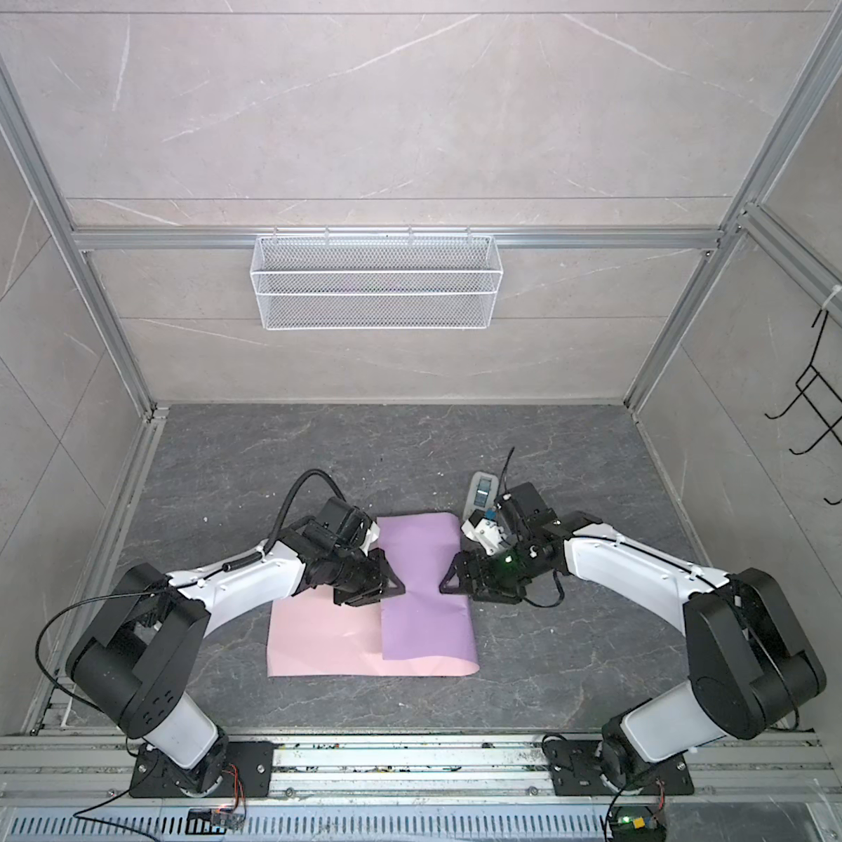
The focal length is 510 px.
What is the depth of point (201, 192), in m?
0.886
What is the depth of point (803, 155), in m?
0.811
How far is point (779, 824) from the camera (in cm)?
71.3
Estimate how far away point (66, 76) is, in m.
0.755
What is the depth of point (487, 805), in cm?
72.6
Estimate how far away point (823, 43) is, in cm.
72.3
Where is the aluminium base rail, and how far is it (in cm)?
(35, 787), 75.7 cm
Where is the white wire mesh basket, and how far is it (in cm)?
(295, 291), 95.2 cm
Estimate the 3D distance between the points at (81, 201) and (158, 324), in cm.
26.7
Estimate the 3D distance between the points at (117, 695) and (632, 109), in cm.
103.0
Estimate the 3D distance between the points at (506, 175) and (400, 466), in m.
0.582
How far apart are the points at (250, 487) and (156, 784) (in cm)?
53.1
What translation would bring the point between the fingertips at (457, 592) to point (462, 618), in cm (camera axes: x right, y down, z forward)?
0.1, 3.2, -3.7
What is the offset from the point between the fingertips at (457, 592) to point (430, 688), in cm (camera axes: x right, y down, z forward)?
-5.0, 14.4, -3.9
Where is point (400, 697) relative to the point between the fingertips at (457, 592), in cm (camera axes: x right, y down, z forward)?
-9.9, 15.5, -4.7
